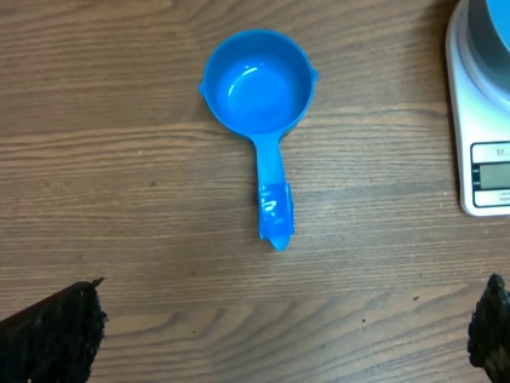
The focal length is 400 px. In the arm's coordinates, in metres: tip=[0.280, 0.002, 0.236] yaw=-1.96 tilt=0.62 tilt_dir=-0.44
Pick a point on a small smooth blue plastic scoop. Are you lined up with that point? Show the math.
Small smooth blue plastic scoop: pixel (257, 87)
Spot straight below the gripper: (282, 250)
Gap right in the picture: about -0.024 m
Gap up in the picture: about 0.143 m
Picture right, in the arm's axes = (cos(yaw), sin(yaw)) = (cos(-1.96), sin(-1.96)) = (-0.379, -0.925)
Picture up, in the arm's axes = (-sin(yaw), cos(yaw)) = (0.925, -0.379)
Move = gap right * picture right + gap up * picture up = -0.024 * (-0.379, -0.925) + 0.143 * (0.925, -0.379) = (0.141, -0.032) m
New position = tip + move = (0.280, 0.002) + (0.141, -0.032) = (0.421, -0.030) m
Length of the move = sqrt(0.141^2 + (-0.032)^2) = 0.145 m
Lined up (within 0.02 m)? 0.145 >= 0.02, so no
